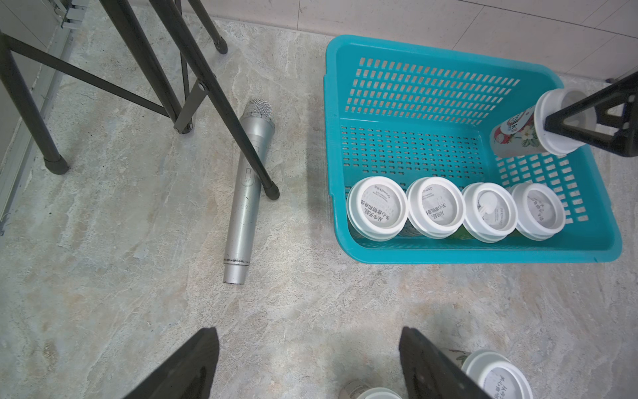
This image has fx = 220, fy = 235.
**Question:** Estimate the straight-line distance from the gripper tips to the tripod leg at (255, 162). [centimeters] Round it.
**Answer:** ~20 cm

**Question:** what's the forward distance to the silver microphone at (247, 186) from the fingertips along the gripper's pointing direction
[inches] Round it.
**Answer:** ~8 in

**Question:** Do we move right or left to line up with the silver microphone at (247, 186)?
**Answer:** left

